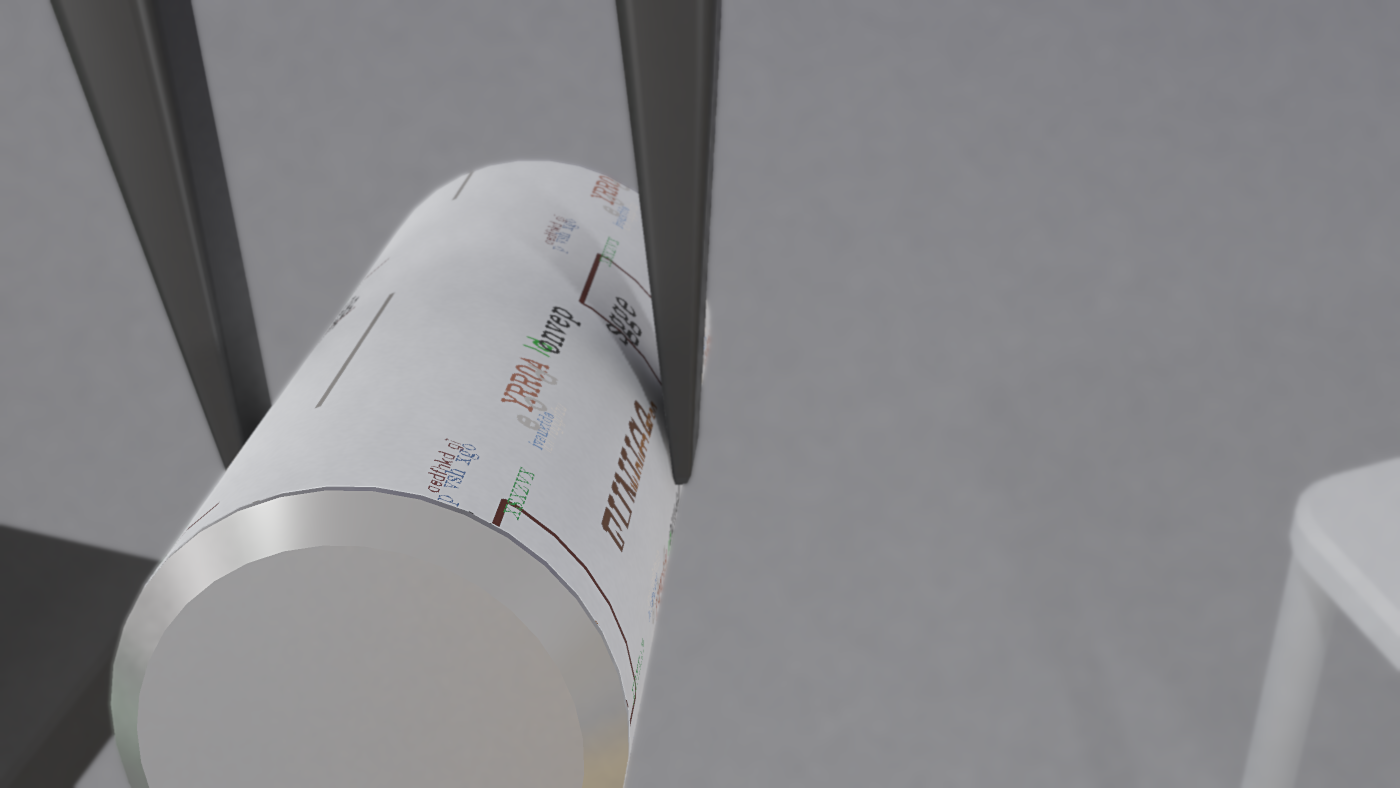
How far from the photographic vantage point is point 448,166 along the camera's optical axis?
2293 mm

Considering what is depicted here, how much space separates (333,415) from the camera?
224 mm

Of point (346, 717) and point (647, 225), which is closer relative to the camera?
point (346, 717)

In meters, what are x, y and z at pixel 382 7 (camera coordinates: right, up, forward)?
(-0.391, 0.477, 2.602)

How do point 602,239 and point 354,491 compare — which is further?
point 602,239

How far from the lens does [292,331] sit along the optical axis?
2042 mm

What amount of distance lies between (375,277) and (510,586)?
9.0 cm

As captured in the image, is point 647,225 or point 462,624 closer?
point 462,624

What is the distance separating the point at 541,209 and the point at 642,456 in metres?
0.060

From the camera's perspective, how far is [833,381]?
1974mm

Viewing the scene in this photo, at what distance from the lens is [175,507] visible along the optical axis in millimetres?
1828

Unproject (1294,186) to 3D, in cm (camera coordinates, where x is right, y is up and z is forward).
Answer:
(63.5, 22.2, 225.6)

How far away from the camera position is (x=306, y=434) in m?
0.221

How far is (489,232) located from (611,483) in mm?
63

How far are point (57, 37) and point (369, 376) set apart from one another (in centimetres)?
245.6

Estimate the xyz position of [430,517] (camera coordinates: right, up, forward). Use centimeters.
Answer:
(-2.6, -1.2, 20.3)

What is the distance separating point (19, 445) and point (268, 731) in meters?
1.783

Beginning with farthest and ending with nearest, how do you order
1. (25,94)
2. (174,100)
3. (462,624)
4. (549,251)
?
(25,94), (549,251), (174,100), (462,624)

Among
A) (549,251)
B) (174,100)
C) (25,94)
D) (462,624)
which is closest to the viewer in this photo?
(462,624)

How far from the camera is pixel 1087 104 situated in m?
2.401

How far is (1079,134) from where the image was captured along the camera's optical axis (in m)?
2.346

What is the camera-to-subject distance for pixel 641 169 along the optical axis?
0.248 meters
